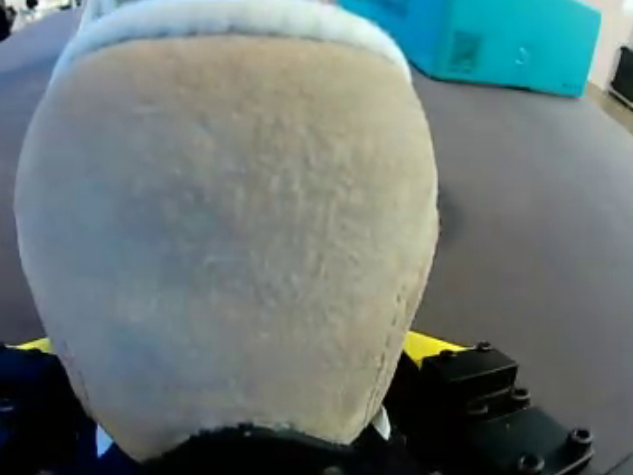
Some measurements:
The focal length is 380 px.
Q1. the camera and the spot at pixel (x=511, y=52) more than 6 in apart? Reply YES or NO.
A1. YES

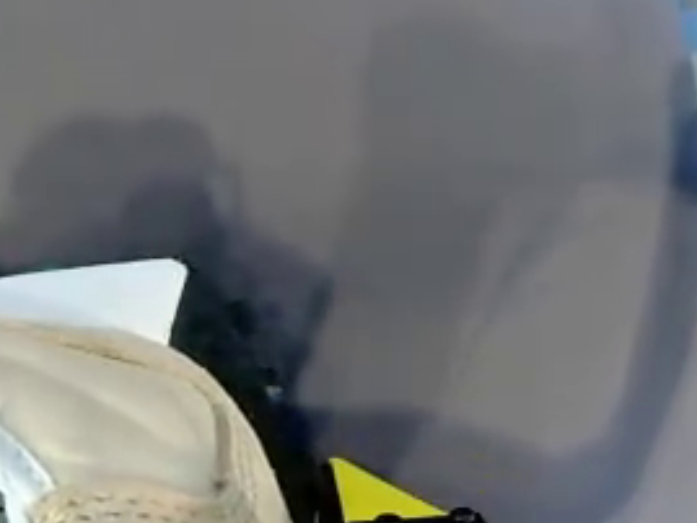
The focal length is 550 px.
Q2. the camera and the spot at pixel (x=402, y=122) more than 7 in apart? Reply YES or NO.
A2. YES

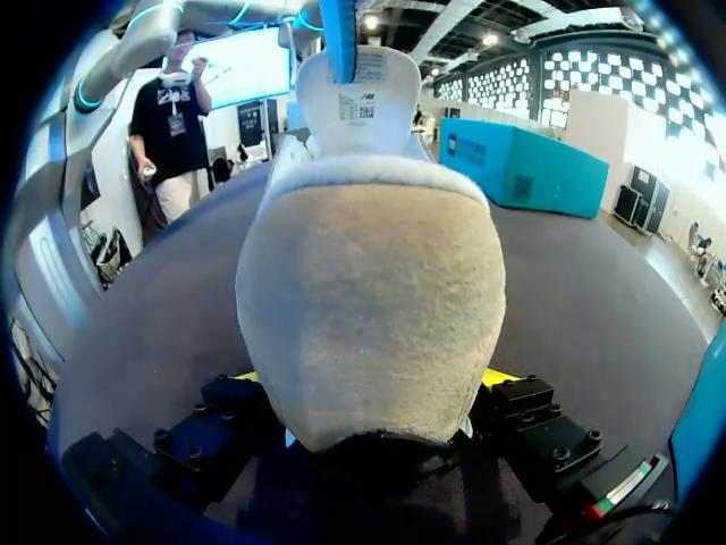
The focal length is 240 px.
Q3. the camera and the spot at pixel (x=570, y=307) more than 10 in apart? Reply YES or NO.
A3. NO

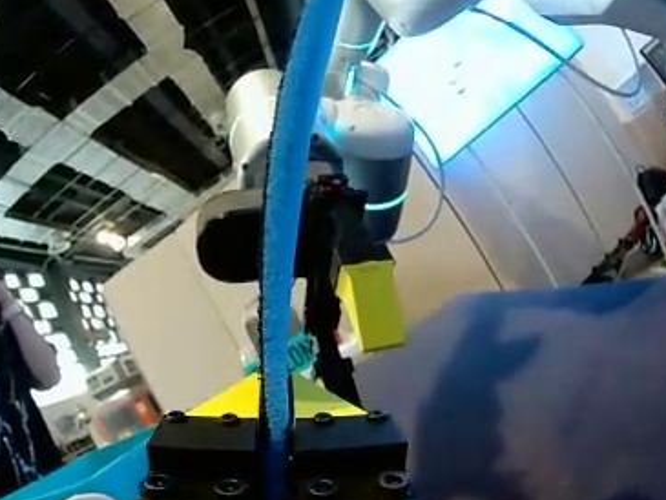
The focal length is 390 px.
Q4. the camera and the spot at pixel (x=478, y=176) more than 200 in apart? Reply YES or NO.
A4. NO

